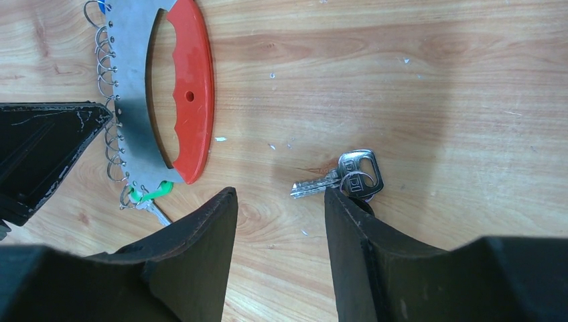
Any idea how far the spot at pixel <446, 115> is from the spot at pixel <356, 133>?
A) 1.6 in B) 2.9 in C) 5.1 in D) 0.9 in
A) 1.6 in
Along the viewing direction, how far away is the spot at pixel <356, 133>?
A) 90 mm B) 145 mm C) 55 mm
B) 145 mm
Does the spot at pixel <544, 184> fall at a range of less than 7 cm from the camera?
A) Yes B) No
B) No
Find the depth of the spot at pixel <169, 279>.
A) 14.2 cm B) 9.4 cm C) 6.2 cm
C) 6.2 cm
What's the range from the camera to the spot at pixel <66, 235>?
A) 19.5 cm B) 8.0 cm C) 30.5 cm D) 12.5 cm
C) 30.5 cm
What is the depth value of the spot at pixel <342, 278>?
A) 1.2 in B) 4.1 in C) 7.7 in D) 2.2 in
B) 4.1 in
